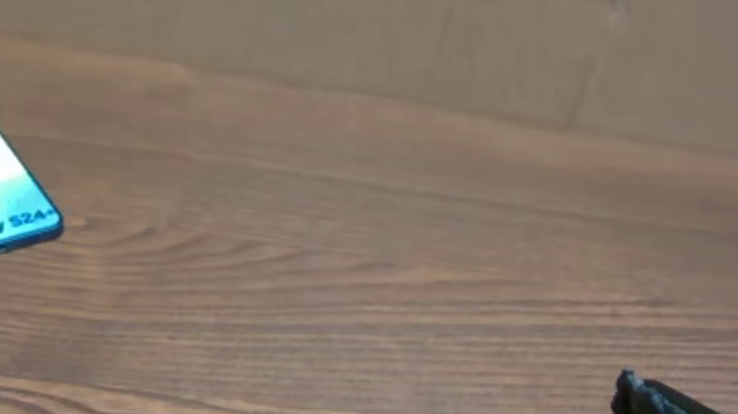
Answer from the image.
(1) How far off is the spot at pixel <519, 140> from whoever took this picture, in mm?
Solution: 620 millimetres
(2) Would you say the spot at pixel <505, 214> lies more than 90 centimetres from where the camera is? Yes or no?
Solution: no
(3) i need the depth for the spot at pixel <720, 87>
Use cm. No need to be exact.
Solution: 66 centimetres
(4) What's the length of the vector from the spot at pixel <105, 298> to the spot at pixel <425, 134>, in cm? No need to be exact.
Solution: 33 centimetres
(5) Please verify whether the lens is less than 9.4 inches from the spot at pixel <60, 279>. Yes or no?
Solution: no
